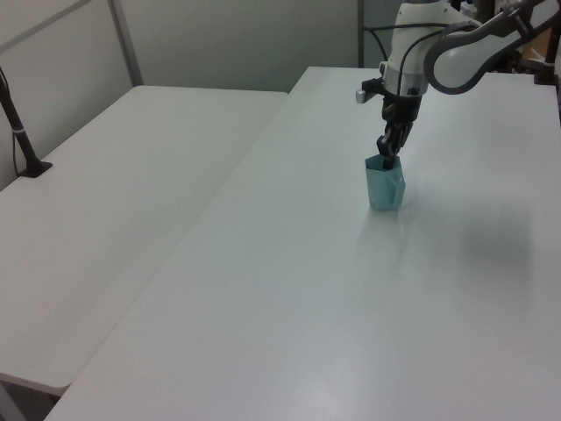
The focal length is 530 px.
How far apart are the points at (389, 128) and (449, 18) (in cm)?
23.8
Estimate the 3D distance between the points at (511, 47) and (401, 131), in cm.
29.1
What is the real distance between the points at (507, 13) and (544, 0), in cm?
5.5
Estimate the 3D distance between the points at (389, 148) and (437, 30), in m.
0.251
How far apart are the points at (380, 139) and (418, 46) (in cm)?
19.8
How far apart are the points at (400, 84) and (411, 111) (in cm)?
6.7
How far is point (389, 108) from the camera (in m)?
1.085
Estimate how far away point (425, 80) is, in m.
1.037
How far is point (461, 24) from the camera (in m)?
0.966
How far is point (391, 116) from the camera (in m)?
1.089
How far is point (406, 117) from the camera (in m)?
1.082
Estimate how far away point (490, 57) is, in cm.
88.3
